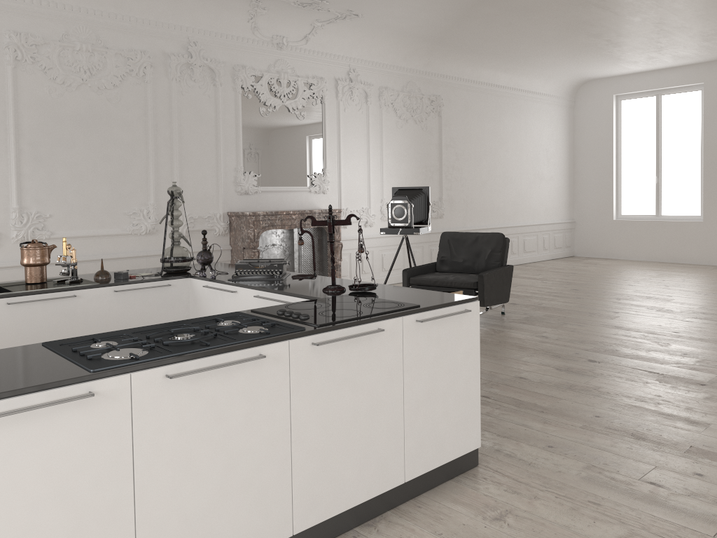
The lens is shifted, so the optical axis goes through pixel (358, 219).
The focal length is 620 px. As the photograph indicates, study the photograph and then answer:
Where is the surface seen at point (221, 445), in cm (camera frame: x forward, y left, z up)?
(219, 48, -80)

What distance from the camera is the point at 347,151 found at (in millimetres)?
9186

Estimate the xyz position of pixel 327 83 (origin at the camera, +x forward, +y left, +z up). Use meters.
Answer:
(8.89, 0.45, 1.95)

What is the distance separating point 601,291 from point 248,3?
20.3 feet

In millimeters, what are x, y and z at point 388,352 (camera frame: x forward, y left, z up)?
(2746, -135, -591)

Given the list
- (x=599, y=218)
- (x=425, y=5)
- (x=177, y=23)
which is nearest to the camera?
(x=177, y=23)

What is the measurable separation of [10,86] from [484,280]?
16.9 feet

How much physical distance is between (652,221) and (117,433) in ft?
41.0

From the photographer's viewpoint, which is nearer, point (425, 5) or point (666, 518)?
point (666, 518)

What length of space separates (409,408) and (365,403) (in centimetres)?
29

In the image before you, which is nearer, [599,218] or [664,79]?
[664,79]

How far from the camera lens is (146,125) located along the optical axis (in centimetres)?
710

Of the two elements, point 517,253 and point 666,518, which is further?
point 517,253

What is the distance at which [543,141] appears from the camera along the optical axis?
1284cm

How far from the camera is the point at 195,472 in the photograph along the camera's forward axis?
2.12 meters

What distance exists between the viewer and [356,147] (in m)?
9.30

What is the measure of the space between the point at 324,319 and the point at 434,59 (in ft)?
27.5

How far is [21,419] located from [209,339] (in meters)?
0.71

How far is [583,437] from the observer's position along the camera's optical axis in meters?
3.58

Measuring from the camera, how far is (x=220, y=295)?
3.99 meters

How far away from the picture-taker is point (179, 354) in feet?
6.93

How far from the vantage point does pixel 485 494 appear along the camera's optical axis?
2922 mm

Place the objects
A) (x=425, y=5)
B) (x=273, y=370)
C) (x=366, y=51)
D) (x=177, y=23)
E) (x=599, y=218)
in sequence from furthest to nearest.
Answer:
(x=599, y=218) → (x=366, y=51) → (x=425, y=5) → (x=177, y=23) → (x=273, y=370)
